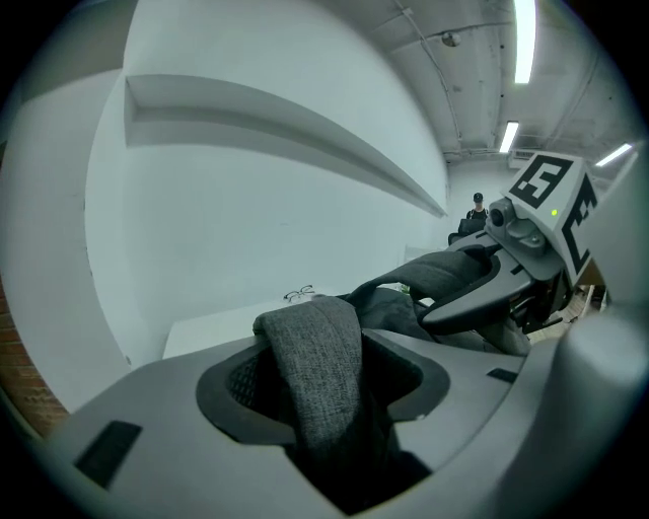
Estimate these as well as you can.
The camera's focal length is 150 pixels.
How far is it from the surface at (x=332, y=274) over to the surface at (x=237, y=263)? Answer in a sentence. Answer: Between the surface at (x=332, y=274) and the surface at (x=237, y=263), the distance is 53.9 centimetres.
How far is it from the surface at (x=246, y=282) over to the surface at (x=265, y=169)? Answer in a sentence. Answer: Between the surface at (x=246, y=282) and the surface at (x=265, y=169), the distance is 46.5 centimetres.
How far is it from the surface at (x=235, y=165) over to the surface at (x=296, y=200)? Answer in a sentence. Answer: Between the surface at (x=235, y=165) and the surface at (x=296, y=200), the distance is 29.3 centimetres.
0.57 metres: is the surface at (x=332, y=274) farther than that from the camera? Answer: yes
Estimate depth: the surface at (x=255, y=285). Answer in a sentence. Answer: The distance from the camera to the surface at (x=255, y=285) is 61.0 centimetres.
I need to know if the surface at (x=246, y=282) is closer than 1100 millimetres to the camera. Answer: yes
